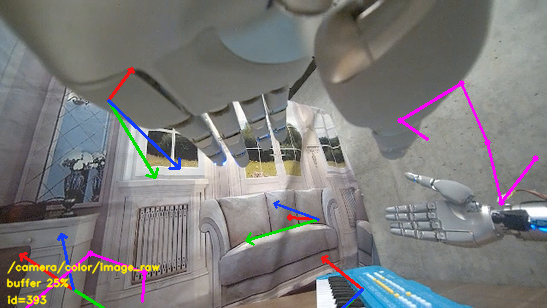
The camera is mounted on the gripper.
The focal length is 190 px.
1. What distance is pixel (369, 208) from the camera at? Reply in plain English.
Its depth is about 114.1 centimetres.
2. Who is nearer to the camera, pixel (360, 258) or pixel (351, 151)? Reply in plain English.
pixel (360, 258)
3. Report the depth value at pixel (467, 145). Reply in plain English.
That's 80.5 centimetres.
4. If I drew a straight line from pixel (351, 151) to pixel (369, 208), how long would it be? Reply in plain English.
Close to 36.0 centimetres.
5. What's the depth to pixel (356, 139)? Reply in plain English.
130.9 centimetres, roughly.
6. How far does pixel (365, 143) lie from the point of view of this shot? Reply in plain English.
I'd say 124.3 centimetres.
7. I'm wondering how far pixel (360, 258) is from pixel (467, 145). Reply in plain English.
Roughly 66.3 centimetres in a straight line.
